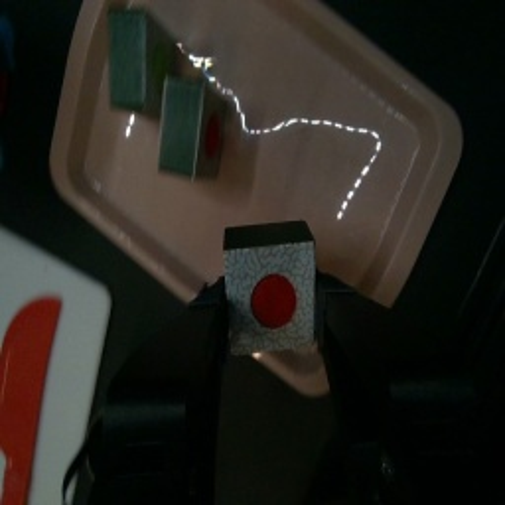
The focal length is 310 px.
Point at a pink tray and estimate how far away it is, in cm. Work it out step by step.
Pixel: (285, 60)
Edge pixels: (54, 144), (458, 156)
Size in the image = √((458 - 54)² + (156 - 144)²) = 404 px
Physical size ≈ 24.0 cm
Distance from the camera = focal length × physical size / size in the image = 310 × 24.0 / 404 = 18.4 cm
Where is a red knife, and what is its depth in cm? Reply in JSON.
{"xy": [28, 340], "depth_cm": 22.9}
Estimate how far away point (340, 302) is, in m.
0.107
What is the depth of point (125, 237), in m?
0.200
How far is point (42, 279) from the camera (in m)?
0.216
